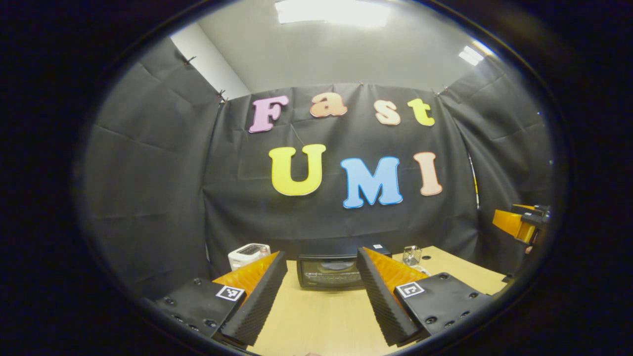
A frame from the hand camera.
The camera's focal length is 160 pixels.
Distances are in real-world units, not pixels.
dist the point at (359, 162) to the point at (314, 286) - 777 mm.
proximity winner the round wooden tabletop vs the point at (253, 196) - Not in frame.
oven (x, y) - (330, 272)
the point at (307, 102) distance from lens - 1028 mm.
